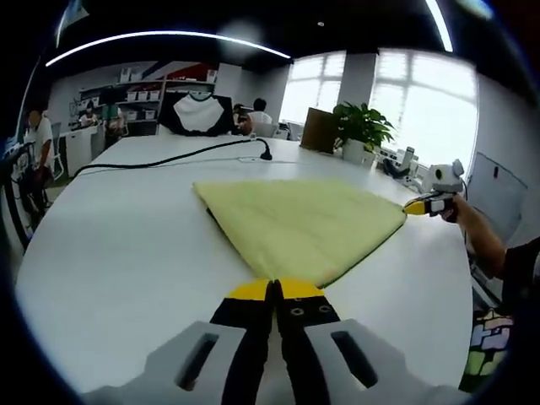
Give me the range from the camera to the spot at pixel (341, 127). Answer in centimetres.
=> About 94.6 cm.
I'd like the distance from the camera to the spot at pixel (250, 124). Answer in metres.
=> About 2.583 m.
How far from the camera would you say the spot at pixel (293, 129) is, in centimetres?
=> About 194.5 cm.
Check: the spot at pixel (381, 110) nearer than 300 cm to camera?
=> Yes.
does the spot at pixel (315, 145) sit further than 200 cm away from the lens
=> No.
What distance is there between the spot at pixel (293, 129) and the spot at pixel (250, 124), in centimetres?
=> About 95.2 cm.
